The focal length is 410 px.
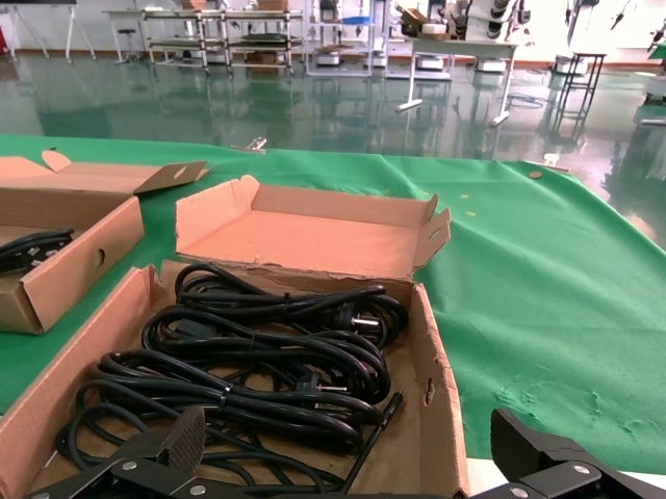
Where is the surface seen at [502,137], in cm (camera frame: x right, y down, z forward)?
(125.8, -85.4, 305.5)

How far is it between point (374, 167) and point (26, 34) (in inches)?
239.44

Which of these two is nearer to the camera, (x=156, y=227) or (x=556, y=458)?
(x=556, y=458)

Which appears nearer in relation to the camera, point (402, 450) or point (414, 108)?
point (402, 450)

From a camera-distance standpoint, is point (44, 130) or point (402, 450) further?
point (44, 130)

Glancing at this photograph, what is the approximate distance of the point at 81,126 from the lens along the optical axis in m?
3.24

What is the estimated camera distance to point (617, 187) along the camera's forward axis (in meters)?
2.34

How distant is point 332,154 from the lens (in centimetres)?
74.4

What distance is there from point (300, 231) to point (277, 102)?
12.160ft

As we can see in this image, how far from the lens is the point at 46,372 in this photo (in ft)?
0.84

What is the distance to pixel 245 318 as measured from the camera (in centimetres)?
33.3

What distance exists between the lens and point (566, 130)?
315.2 cm

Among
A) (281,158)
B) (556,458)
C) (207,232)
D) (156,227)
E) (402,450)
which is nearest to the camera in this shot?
(556,458)

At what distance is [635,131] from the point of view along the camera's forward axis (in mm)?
3161

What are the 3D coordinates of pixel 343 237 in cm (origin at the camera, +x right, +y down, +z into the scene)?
(1.0, -1.6, 47.8)

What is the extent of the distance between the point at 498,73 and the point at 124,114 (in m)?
3.90

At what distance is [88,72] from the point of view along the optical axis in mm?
4624

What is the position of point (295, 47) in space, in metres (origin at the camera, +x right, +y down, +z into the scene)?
(-0.478, -2.438, 4.846)

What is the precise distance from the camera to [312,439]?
26.2 cm

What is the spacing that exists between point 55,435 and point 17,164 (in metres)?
0.57

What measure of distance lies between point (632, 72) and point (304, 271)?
575.1 centimetres

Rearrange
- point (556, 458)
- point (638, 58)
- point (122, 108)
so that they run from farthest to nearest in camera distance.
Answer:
point (638, 58) → point (122, 108) → point (556, 458)

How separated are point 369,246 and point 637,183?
261.5 cm
